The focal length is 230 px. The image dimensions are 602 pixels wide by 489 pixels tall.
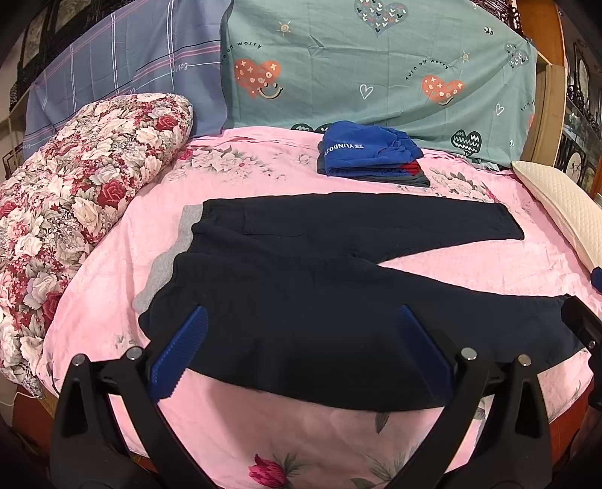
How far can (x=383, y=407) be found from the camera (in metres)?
0.141

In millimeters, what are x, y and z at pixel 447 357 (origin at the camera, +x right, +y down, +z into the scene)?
(54, 43, 64)

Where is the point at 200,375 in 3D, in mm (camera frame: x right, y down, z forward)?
(-88, 119, 163)

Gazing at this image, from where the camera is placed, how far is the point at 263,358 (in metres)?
0.179

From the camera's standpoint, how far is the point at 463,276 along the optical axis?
271mm

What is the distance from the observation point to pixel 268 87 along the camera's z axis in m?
0.599

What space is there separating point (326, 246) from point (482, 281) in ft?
0.805

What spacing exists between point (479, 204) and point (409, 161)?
8.34 inches

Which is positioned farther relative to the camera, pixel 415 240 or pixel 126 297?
pixel 415 240

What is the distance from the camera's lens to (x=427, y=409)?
134mm

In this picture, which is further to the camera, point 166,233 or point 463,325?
point 166,233

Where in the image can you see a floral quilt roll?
(75, 181)

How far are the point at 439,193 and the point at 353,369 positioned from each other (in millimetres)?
452

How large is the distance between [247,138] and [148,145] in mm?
290

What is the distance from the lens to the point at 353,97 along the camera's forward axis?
23.55 inches

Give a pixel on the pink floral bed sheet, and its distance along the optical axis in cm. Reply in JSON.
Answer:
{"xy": [263, 166], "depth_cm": 51.4}

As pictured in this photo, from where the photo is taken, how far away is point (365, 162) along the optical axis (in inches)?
17.41

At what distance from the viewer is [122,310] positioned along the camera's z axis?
0.202m

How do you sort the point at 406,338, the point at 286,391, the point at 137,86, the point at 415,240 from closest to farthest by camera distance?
the point at 406,338 → the point at 286,391 → the point at 415,240 → the point at 137,86
